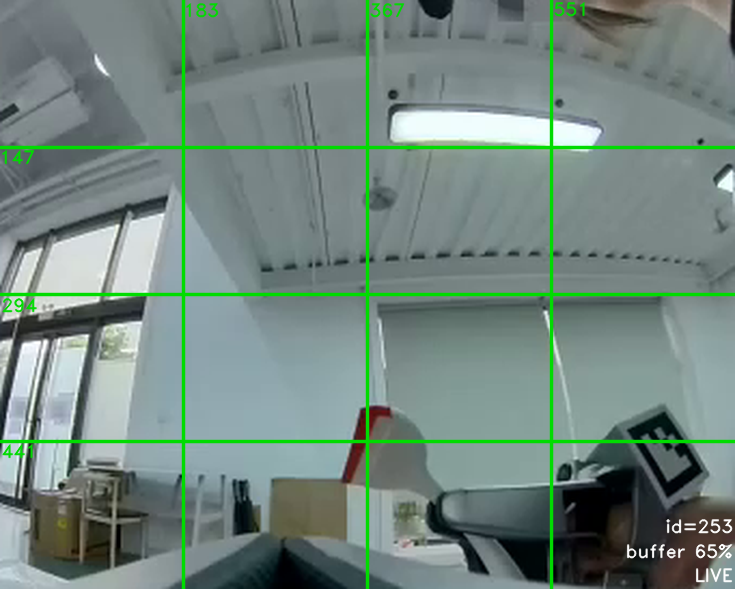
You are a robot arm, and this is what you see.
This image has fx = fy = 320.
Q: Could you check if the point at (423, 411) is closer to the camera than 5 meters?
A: Yes.
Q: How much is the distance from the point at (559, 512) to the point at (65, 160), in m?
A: It comes to 6.18 meters.
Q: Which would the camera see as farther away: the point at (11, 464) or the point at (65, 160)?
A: The point at (65, 160), it's more distant.
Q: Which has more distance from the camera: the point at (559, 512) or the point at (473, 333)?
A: The point at (473, 333) is the farther one.
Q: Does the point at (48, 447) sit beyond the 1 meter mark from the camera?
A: Yes.
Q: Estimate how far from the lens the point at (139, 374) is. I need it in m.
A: About 2.50 meters from the camera.
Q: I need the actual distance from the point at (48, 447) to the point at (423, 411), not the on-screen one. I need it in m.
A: Approximately 4.14 meters.
